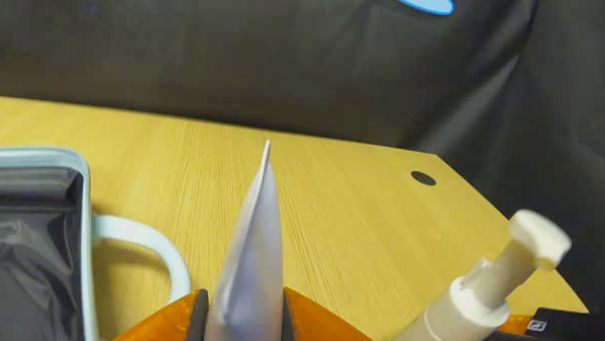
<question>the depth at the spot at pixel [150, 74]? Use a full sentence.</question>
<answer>The camera sees the spot at pixel [150, 74] at a depth of 48.7 cm.</answer>
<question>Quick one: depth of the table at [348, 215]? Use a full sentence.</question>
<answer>The table at [348, 215] lies at roughly 43.3 cm from the camera.</answer>
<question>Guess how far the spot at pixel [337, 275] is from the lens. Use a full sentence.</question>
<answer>From the viewpoint of this photo, the spot at pixel [337, 275] is 32.0 cm away.</answer>
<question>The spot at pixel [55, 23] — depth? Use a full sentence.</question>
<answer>Measured from the camera, the spot at pixel [55, 23] is 37.4 cm away.</answer>
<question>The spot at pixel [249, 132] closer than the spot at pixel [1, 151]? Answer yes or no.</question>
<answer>no</answer>
